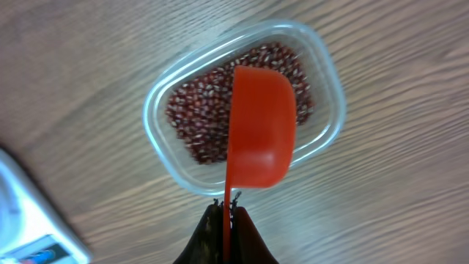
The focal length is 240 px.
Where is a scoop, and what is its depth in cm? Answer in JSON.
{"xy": [262, 116], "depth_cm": 9.7}
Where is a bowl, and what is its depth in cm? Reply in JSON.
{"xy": [201, 178], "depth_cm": 21.7}
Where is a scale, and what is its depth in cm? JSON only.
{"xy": [39, 241], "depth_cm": 28.1}
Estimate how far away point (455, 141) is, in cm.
27.7
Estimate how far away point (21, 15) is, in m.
0.24
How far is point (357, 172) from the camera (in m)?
0.28
